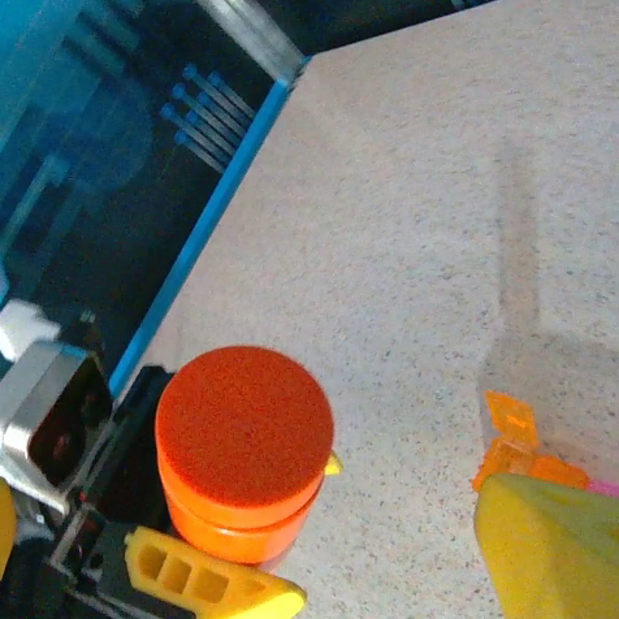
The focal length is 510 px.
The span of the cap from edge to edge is 4.8 cm.
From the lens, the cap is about 14.0 cm away.
